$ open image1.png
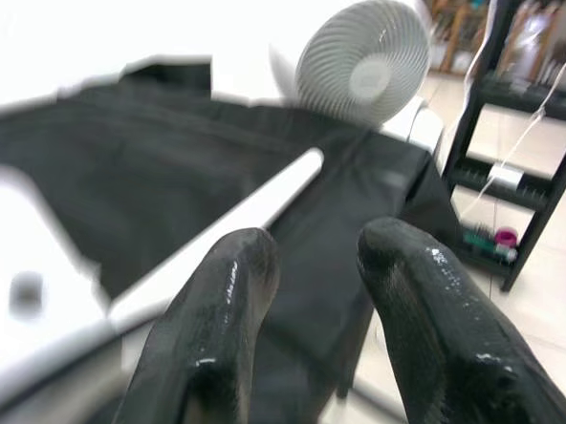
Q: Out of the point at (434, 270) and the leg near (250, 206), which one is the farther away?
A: the leg near (250, 206)
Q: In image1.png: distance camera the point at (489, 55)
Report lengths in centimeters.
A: roughly 110.0 cm
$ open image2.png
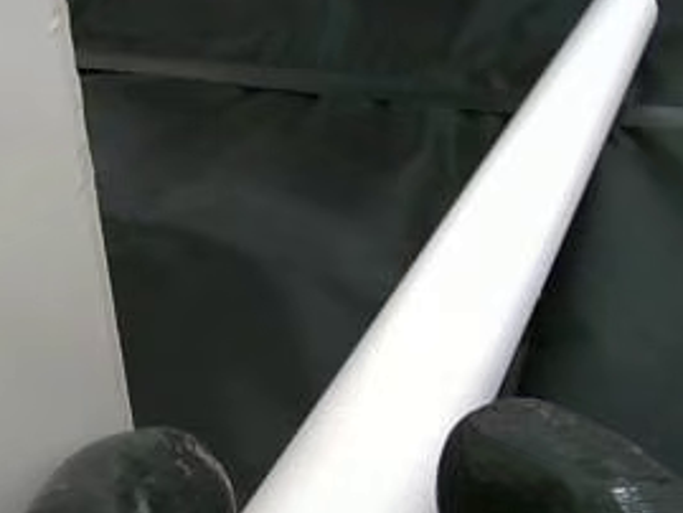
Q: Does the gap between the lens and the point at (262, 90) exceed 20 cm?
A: yes
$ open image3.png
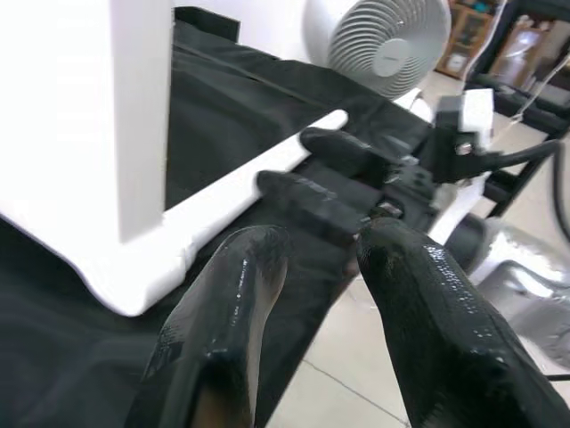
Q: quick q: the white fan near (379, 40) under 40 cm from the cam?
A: no
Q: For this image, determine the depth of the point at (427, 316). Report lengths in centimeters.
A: roughly 6.4 cm
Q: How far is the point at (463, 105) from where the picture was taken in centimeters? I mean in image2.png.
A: roughly 39.9 cm
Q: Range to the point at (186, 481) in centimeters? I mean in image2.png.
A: roughly 8.4 cm
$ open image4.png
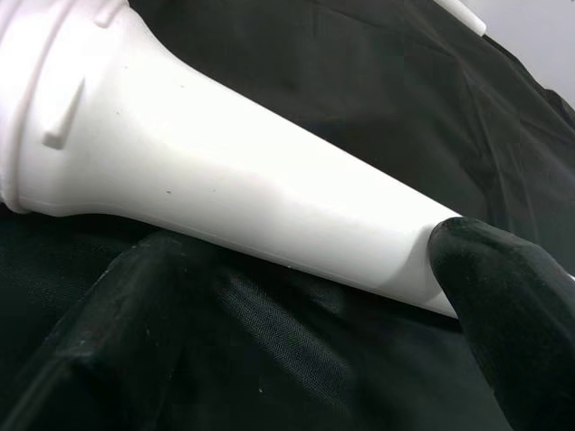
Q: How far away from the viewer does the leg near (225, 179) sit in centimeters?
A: roughly 8.0 cm
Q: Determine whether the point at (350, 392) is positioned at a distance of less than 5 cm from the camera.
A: no
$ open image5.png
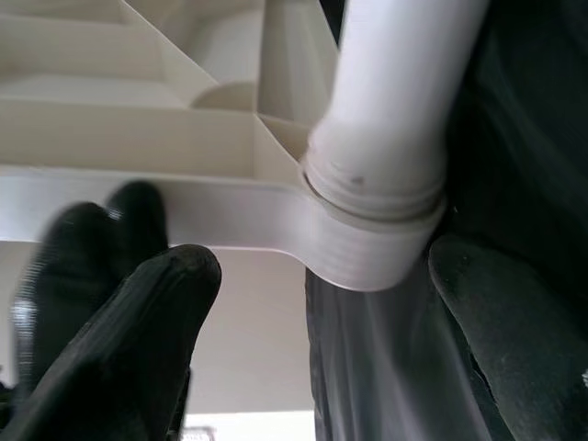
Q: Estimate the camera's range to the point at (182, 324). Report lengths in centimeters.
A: roughly 7.6 cm
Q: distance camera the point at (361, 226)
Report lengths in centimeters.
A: roughly 10.6 cm
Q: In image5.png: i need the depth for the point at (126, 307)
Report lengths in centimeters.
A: roughly 6.3 cm
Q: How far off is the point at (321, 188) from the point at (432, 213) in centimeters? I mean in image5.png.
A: roughly 3.2 cm
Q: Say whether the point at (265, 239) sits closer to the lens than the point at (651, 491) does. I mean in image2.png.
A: no
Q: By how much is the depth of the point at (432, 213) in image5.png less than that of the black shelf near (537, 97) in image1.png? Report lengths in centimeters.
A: 92.9 cm
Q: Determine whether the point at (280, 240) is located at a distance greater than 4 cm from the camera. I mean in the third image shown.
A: yes
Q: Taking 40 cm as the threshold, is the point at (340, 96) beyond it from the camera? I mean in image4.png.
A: no
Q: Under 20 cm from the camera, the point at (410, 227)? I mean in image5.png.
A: yes
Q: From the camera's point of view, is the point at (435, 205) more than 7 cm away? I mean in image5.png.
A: yes
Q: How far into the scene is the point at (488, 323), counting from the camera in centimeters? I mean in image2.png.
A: roughly 24.3 cm
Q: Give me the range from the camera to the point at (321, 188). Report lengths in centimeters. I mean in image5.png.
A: roughly 11.1 cm
